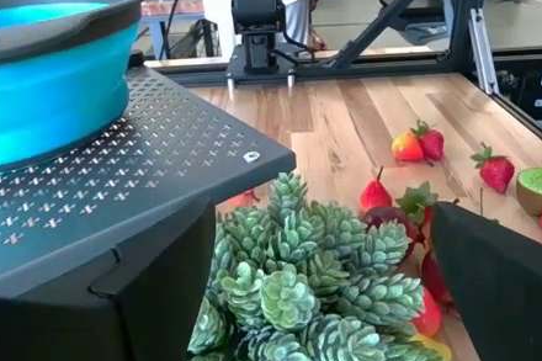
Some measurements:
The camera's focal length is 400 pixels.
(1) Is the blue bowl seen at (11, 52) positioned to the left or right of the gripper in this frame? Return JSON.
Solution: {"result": "left"}
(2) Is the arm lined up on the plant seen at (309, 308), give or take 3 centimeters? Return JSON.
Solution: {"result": false}
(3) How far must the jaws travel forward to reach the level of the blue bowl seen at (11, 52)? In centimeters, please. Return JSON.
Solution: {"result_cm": 6.6}
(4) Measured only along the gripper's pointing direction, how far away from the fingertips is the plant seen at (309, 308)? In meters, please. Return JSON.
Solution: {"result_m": 0.014}
